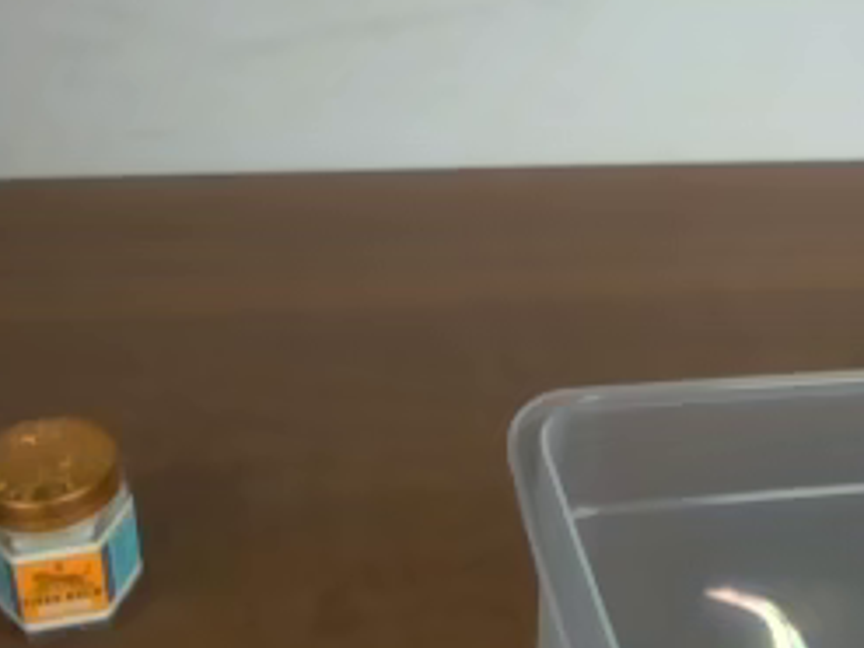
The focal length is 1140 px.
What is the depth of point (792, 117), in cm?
65.4
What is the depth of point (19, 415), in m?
0.416
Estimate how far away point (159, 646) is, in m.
0.322
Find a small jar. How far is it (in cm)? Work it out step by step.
Pixel: (57, 530)
Opposite edges: (40, 423), (69, 624)
Apparent size = √((69 − 40)² + (624 − 423)²) = 203 px
Actual size ≈ 5.7 cm
Distance = focal length × actual size ÷ apparent size = 1140 × 5.7 ÷ 203 = 32.0 cm
